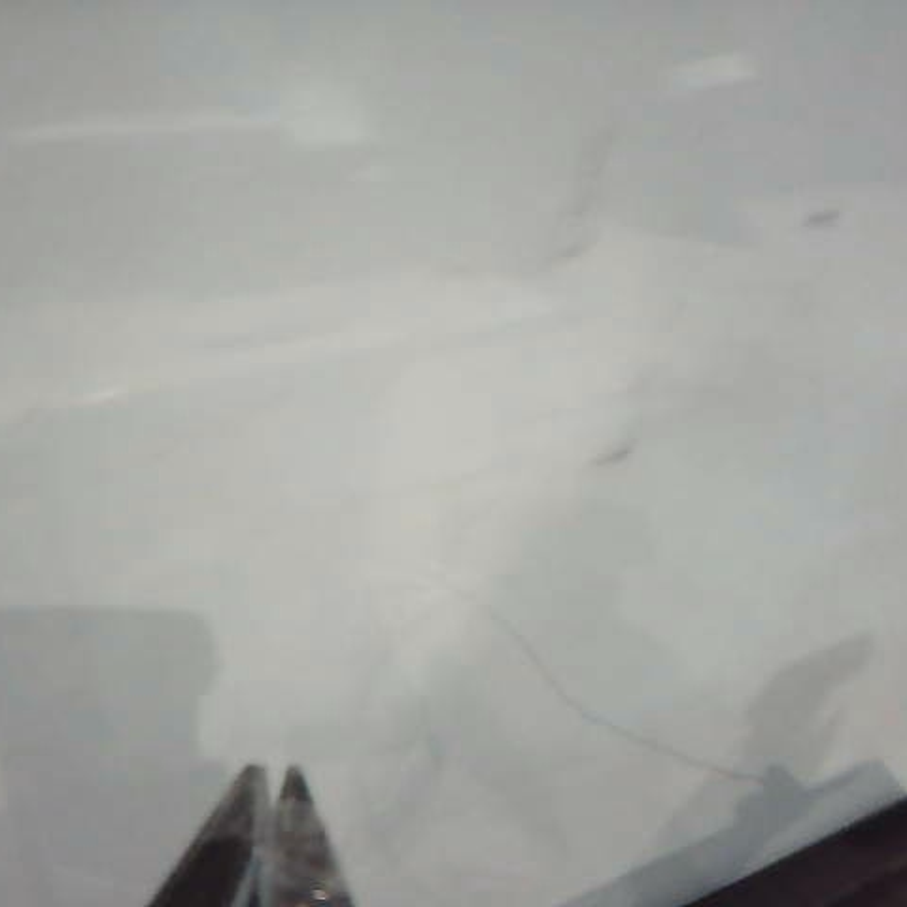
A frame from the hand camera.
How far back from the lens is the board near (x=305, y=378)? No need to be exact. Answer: 26 cm
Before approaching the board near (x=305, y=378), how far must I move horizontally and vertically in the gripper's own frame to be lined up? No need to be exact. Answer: left 1 cm, down 3 cm
